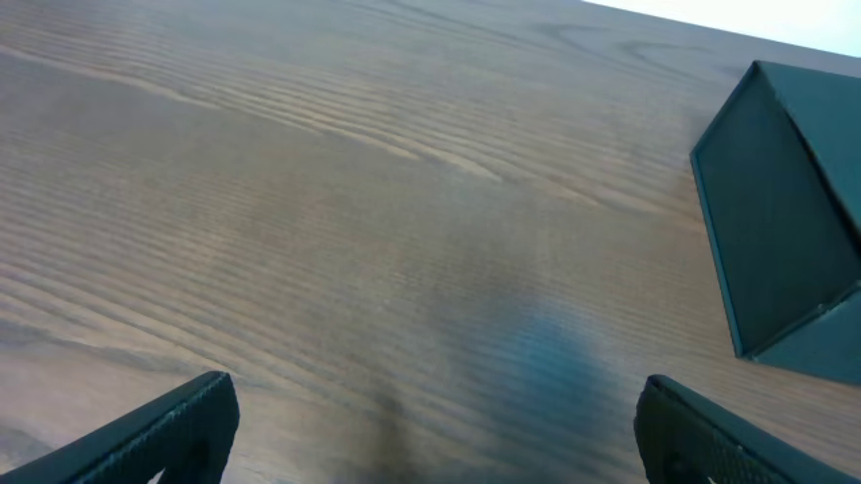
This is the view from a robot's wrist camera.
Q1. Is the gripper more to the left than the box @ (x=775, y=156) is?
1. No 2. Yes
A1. 2. Yes

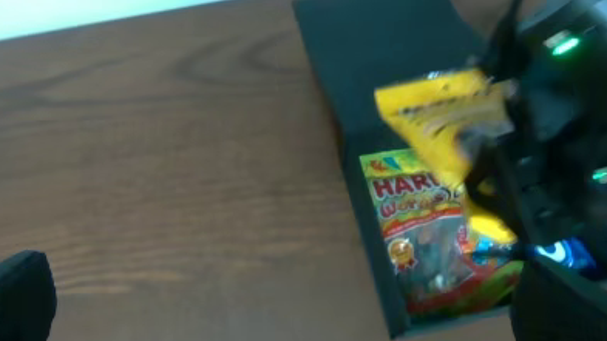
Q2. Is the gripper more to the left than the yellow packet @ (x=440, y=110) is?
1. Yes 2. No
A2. 1. Yes

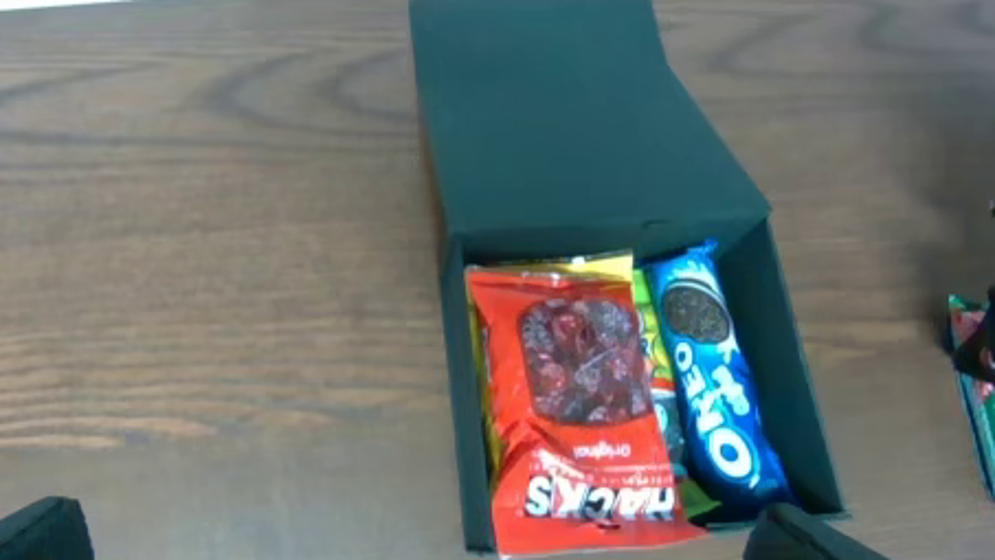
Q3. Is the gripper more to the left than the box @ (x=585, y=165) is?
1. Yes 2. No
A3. 1. Yes

